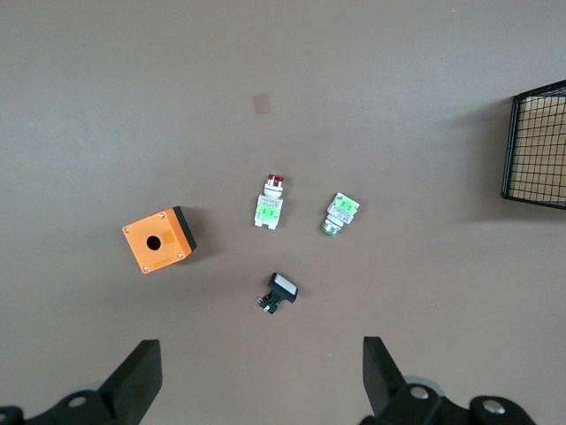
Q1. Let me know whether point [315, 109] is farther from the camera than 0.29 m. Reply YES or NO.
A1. YES.

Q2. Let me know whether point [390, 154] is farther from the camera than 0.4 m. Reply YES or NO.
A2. YES.

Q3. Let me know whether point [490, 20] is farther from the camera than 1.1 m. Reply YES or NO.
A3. NO.

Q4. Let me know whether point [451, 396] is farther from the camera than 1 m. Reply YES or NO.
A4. NO.

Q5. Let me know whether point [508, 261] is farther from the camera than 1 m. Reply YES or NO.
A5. NO.

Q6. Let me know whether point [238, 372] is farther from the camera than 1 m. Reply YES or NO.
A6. NO.

